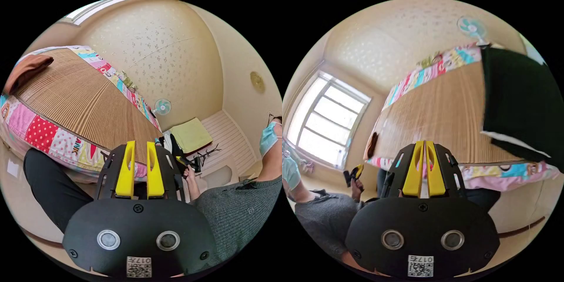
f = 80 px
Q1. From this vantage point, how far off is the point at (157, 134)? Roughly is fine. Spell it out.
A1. one hundred forty-four centimetres

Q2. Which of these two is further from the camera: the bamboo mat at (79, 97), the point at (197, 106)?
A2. the point at (197, 106)

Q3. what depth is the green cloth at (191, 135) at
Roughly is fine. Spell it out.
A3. two hundred forty-two centimetres

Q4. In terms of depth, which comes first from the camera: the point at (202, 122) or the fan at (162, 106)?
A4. the fan at (162, 106)

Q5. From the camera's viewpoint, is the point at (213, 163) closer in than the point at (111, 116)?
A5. no

